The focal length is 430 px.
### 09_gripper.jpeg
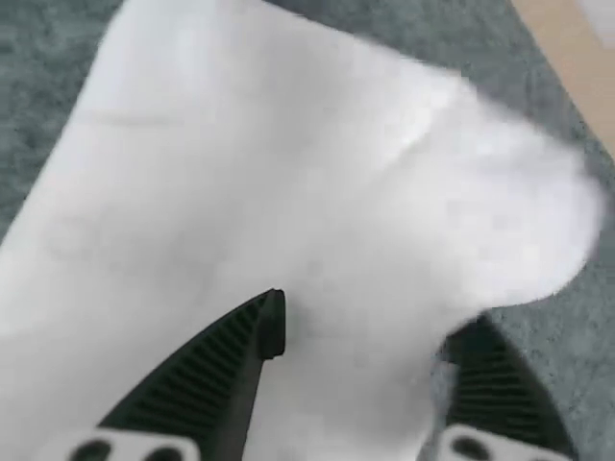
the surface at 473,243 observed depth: 16 cm
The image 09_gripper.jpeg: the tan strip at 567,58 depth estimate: 20 cm
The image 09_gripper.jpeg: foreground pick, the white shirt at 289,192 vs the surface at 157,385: the surface at 157,385
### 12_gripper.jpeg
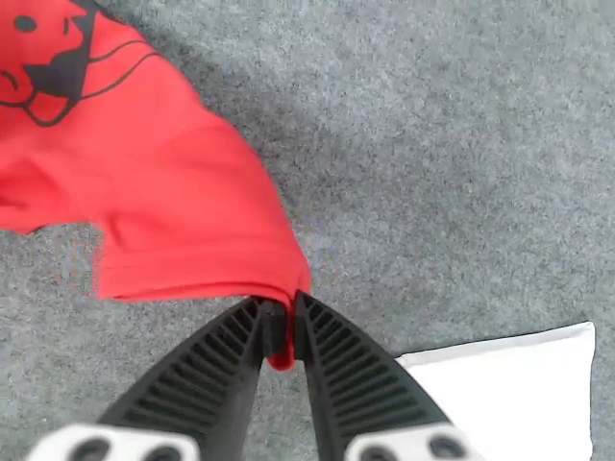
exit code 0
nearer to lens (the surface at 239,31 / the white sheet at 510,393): the surface at 239,31
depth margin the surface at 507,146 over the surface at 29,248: 8 cm
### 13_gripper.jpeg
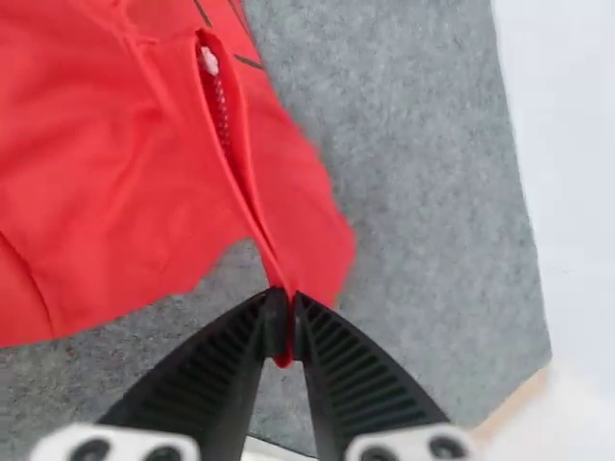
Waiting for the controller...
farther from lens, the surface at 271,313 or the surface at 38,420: the surface at 38,420
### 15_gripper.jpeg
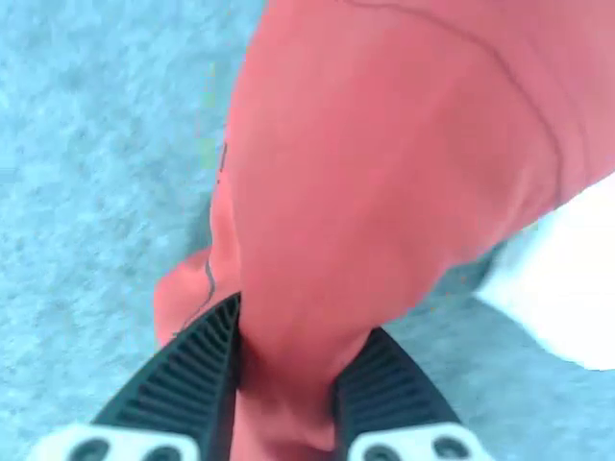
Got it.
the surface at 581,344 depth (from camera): 20 cm
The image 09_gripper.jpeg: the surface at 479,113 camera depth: 18 cm
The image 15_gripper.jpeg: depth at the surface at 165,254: 22 cm
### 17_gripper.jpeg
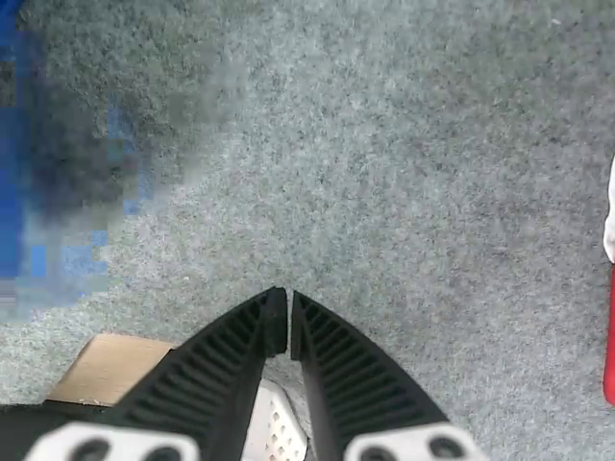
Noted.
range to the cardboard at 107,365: 26 cm
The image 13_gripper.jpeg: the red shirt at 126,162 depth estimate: 22 cm
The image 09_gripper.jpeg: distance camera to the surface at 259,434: 13 cm
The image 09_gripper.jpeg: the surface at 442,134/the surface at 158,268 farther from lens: the surface at 442,134
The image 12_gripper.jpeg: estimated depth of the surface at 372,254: 31 cm
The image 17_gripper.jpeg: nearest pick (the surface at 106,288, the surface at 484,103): the surface at 484,103
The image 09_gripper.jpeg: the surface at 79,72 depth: 14 cm
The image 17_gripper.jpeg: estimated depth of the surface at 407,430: 8 cm
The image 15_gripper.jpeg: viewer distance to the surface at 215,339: 10 cm
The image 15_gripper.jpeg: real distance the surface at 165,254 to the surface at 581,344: 20 cm
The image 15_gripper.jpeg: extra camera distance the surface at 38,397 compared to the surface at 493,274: 3 cm
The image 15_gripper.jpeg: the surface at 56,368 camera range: 23 cm
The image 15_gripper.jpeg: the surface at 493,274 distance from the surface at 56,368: 23 cm
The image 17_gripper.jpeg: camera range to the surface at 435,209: 22 cm
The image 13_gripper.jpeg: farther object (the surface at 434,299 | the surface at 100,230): the surface at 434,299
